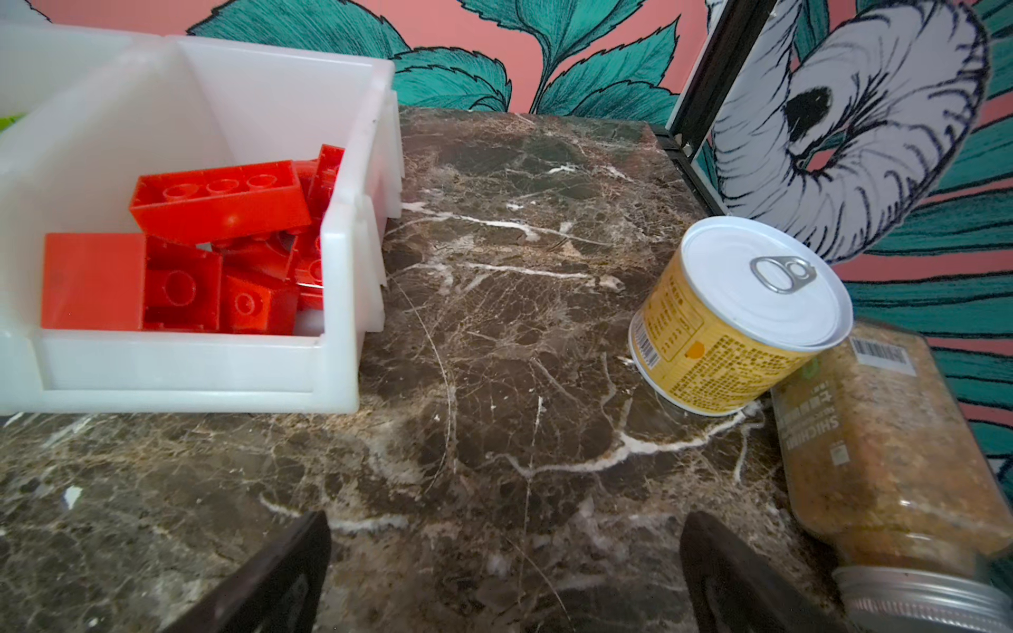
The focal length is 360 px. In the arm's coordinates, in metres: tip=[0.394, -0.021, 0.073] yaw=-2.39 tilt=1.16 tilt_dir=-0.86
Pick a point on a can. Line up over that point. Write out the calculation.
Can: pixel (747, 306)
Going straight down, the gripper lands at: (487, 565)
Error right in the image ≈ 0.104 m
Error up in the image ≈ 0.082 m
Image right, in the arm's axes = (cos(yaw), sin(yaw)) = (cos(-2.39), sin(-2.39)) = (-0.731, -0.683)
Image up, in the arm's axes = (-sin(yaw), cos(yaw)) = (0.683, -0.731)
Move = error right * image right + error up * image up = 0.104 * (-0.731, -0.683) + 0.082 * (0.683, -0.731) = (-0.020, -0.131) m
Goal = tip + move = (0.394, -0.021) + (-0.020, -0.131) = (0.374, -0.152) m
Length of the move = sqrt((-0.020)^2 + (-0.131)^2) = 0.133 m
Lined up before the move (within 0.02 m)? 0.133 >= 0.02, so no
